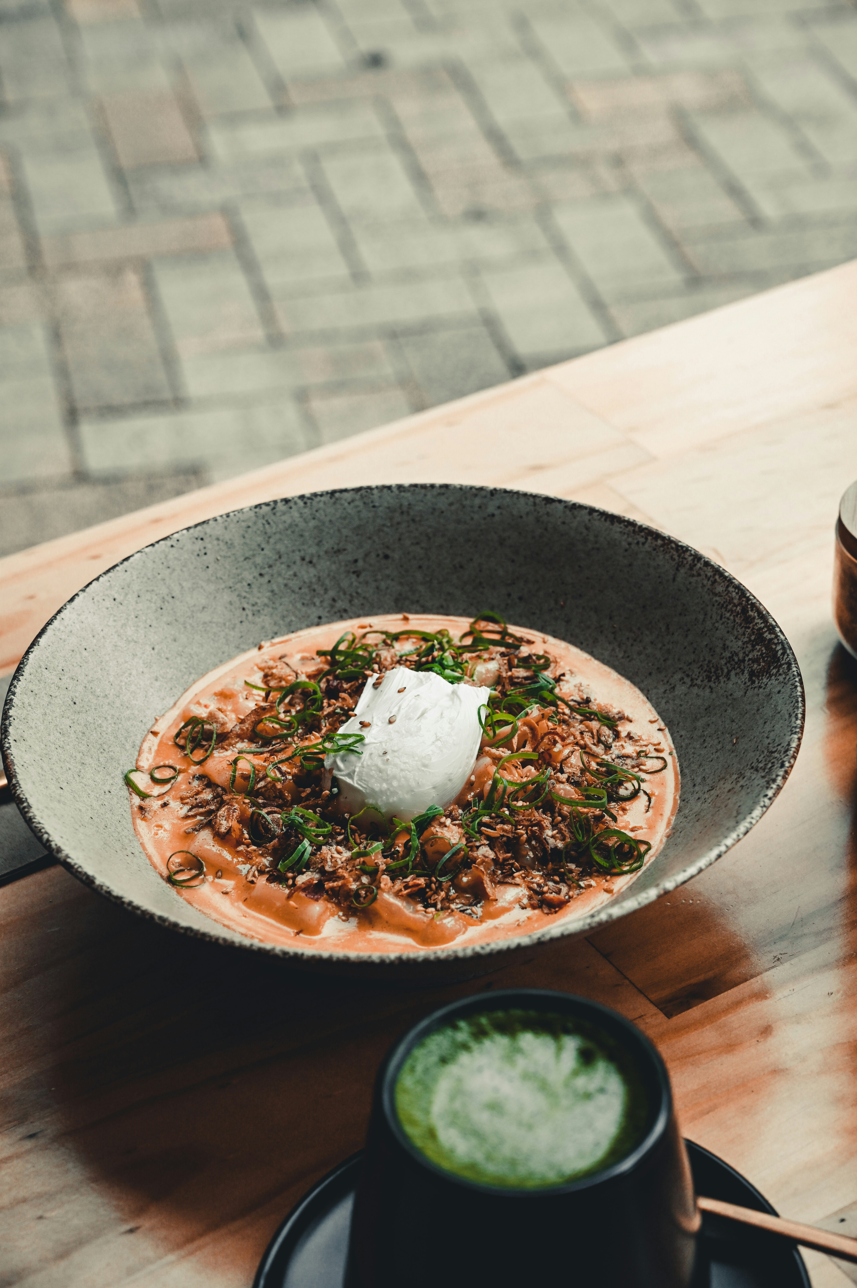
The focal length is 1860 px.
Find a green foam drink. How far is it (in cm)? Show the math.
Position in the image: (521, 1097)
Endpoints: (394, 1092), (647, 1108)
Span in the image = sqrt((647 - 394)**2 + (1108 - 1092)**2) = 254 px
Real span ~ 6.1 cm
Distance = focal length * real span / span in the image = 1860 * 6.1 / 254 = 44.7 cm
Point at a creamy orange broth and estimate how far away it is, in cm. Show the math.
Position in the image: (388, 908)
Endpoints: (137, 827), (678, 792)
Span in the image = sqrt((678 - 137)**2 + (827 - 792)**2) = 542 px
Real span ~ 17.5 cm
Distance = focal length * real span / span in the image = 1860 * 17.5 / 542 = 60.1 cm
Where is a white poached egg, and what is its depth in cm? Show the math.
Position in the image: (409, 743)
Endpoints: (348, 812), (463, 684)
Span in the image = sqrt((463 - 348)**2 + (812 - 684)**2) = 172 px
Real span ~ 5.8 cm
Distance = focal length * real span / span in the image = 1860 * 5.8 / 172 = 62.7 cm
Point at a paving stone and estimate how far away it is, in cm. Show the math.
Position in the image: (197, 439)
Endpoints: (81, 447), (311, 432)
Span in the image = sqrt((311 - 81)**2 + (447 - 432)**2) = 230 px
Real span ~ 16.9 cm
Distance = focal length * real span / span in the image = 1860 * 16.9 / 230 = 136.7 cm
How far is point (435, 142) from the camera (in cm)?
168.8
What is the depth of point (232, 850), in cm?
60.5
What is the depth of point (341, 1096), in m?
0.553
